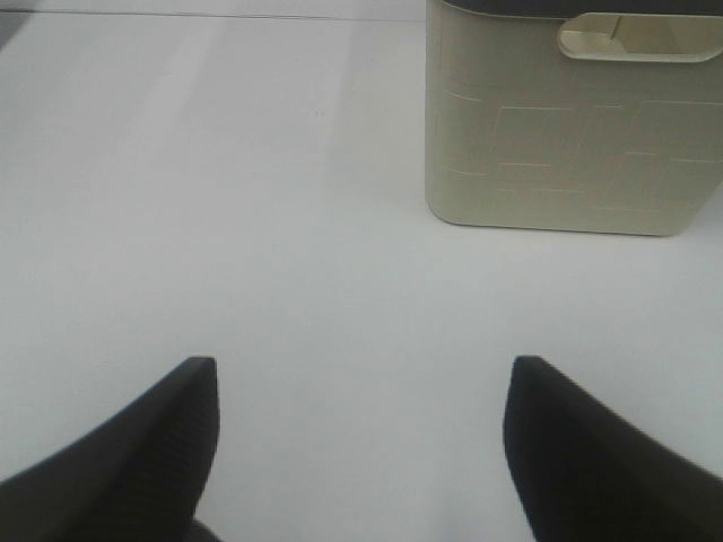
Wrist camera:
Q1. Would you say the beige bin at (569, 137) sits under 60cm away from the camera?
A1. Yes.

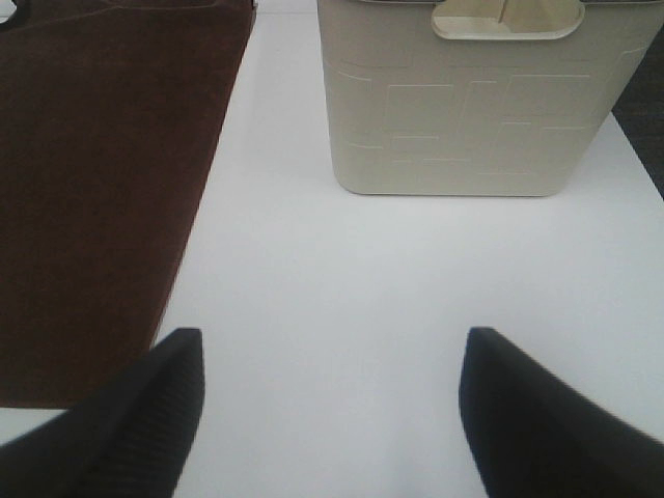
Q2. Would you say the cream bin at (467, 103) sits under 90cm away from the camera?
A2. Yes.

